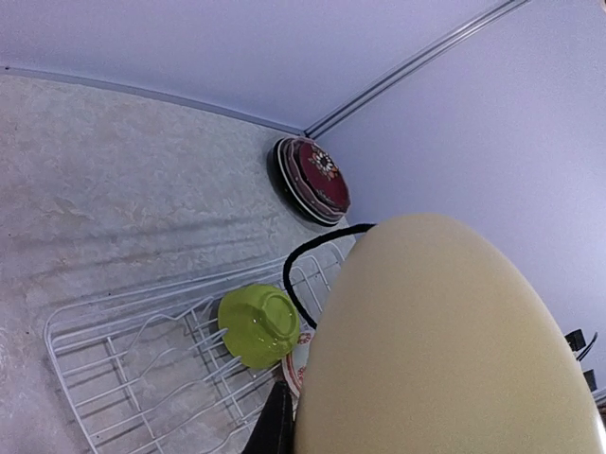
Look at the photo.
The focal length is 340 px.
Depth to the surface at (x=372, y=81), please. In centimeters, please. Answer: The depth is 82.8 centimeters.
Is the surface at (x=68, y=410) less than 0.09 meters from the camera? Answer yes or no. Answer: No.
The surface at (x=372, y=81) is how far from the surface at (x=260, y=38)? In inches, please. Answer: I get 15.8 inches.
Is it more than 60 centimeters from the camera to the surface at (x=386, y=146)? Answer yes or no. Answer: Yes.
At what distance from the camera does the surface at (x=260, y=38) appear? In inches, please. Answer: About 20.8 inches from the camera.
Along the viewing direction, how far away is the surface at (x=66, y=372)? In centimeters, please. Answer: The surface at (x=66, y=372) sits about 23.5 centimeters away.
